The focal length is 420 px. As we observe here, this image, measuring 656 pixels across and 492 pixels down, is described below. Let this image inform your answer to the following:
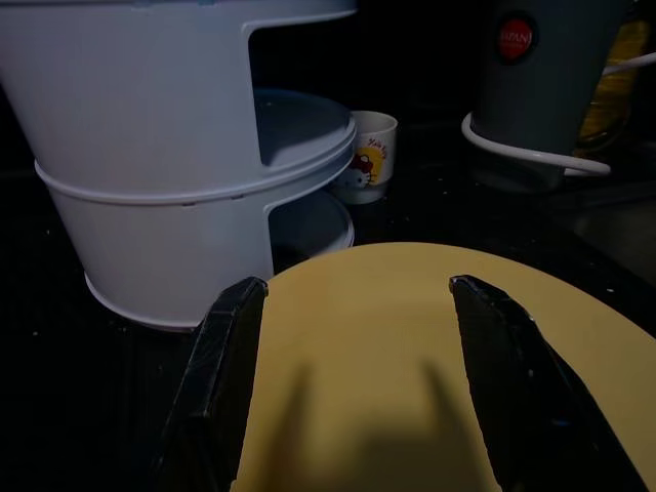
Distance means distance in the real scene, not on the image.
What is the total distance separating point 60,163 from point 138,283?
0.289 ft

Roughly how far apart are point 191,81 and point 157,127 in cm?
3.1

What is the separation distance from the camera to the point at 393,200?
46.3 cm

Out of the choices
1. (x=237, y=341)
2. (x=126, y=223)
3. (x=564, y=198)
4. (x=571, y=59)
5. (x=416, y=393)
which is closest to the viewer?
(x=237, y=341)

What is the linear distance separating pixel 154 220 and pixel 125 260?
46 mm

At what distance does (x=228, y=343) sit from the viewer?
7.8cm

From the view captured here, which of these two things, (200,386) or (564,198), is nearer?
(200,386)

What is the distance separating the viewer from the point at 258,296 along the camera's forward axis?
0.340ft

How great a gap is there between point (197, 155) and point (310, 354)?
0.124m

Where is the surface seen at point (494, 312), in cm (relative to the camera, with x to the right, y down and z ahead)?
(3.4, 1.5, 8.7)

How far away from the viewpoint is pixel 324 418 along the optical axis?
0.613 feet

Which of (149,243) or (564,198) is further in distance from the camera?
(564,198)

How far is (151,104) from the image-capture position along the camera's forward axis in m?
0.214

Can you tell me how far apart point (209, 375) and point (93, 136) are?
0.206 metres

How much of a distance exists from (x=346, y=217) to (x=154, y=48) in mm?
235

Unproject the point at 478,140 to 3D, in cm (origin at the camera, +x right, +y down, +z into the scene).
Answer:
(16.1, -11.2, 45.5)

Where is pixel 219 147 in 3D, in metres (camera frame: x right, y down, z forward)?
(-0.062, -0.053, 0.231)

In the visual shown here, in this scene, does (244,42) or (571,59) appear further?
(571,59)

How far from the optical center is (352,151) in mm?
317

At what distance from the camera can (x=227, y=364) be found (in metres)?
0.075

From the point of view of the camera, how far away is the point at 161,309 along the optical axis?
28.8 centimetres

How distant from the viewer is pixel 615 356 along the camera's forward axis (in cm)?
19.9

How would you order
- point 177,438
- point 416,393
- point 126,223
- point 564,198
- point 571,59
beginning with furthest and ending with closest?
point 564,198 → point 571,59 → point 126,223 → point 416,393 → point 177,438
